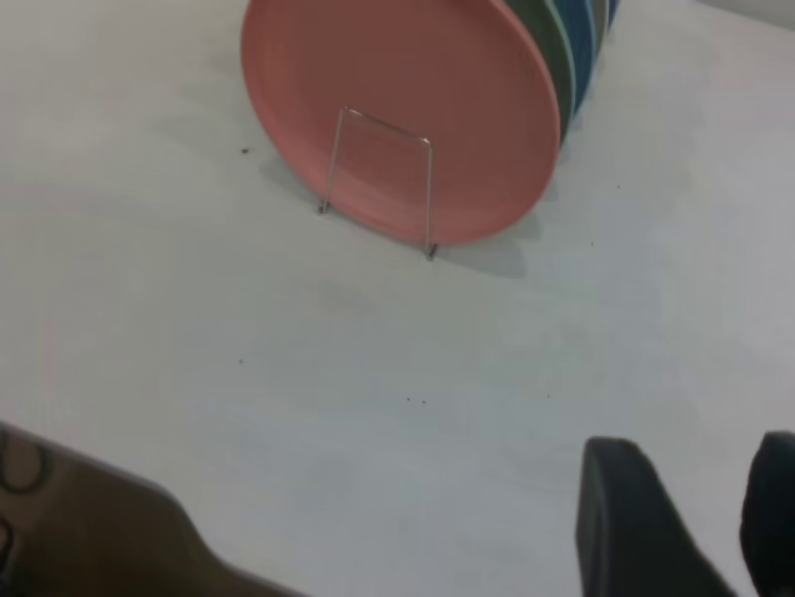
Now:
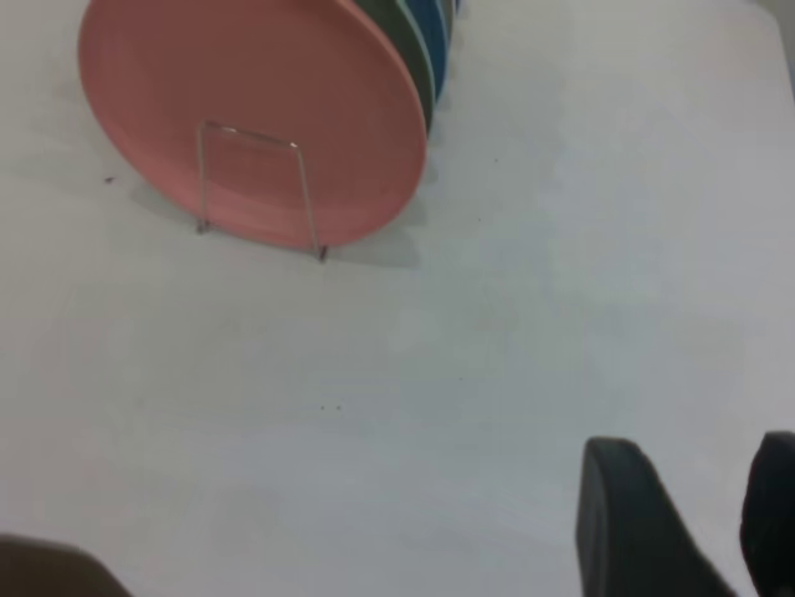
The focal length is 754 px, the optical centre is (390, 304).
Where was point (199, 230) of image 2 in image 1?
[320, 211]
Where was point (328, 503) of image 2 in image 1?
[400, 490]
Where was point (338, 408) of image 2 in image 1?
[424, 402]
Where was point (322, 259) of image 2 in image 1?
[430, 256]
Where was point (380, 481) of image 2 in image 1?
[454, 480]
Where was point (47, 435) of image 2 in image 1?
[154, 376]
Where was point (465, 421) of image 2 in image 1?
[547, 437]
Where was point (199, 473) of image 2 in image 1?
[284, 437]
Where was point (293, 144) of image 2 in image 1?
[426, 141]
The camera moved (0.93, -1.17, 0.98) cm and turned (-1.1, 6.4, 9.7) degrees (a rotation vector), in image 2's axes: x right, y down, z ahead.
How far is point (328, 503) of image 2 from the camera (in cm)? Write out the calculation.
Match in image 1: (400, 490)
Lens distortion: small
Corrected for the turn = (400, 490) rotated by (1.1, -6.4, -9.7) degrees = (346, 478)
Disparity in y = 478 - 503 = -25 px
Pixels from centre = 478 - 304 = 174 px
Depth = (focal length * move down - pixels from centre * move ahead) / disparity = (754 * (-1.17) - 174 * 0.98) / (-25) = (-882.18 - 170.52) / (-25) = -1052.7 / (-25) = 42.1 cm
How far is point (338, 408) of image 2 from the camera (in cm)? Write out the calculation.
Match in image 1: (424, 402)
Lens distortion: small
Corrected for the turn = (424, 402) rotated by (1.1, -6.4, -9.7) degrees = (355, 387)
Disparity in y = 387 - 408 = -21 px
Pixels from centre = 387 - 304 = 83 px
Depth = (focal length * move down - pixels from centre * move ahead) / disparity = (754 * (-1.17) - 83 * 0.98) / (-21) = (-882.18 - 81.34) / (-21) = -963.52 / (-21) = 45.9 cm
